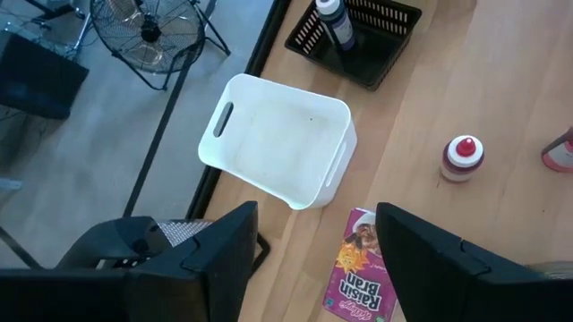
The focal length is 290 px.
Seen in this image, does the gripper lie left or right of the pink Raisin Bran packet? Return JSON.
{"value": "left"}
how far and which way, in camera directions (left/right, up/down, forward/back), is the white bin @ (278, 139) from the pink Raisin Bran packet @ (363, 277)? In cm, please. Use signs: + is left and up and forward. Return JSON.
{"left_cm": 10.0, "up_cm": 16.7, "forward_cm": 12.8}
